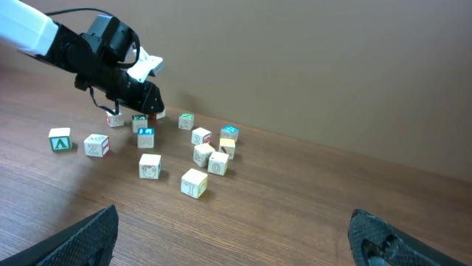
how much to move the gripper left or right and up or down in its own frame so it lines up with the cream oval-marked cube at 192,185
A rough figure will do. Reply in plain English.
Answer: The in-plane displacement from the gripper axis to the cream oval-marked cube at 192,185 amounts to 0.06 meters to the left and 0.15 meters down.
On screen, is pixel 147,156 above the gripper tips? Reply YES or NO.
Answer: YES.
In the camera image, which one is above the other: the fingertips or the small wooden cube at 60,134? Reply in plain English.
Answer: In the camera image, the small wooden cube at 60,134 is above the fingertips.
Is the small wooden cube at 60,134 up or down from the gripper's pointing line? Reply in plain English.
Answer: In the gripper frame, the vertical direction toward the small wooden cube at 60,134 is down.
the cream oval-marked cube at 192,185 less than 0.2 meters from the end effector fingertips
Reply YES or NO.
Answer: NO
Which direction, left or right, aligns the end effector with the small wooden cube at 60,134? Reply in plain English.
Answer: Measured against the claw, the small wooden cube at 60,134 lies left.
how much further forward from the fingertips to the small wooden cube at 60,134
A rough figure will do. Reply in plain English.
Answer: The remaining forward travel before the fingers are even with the small wooden cube at 60,134 is 0.31 meters.
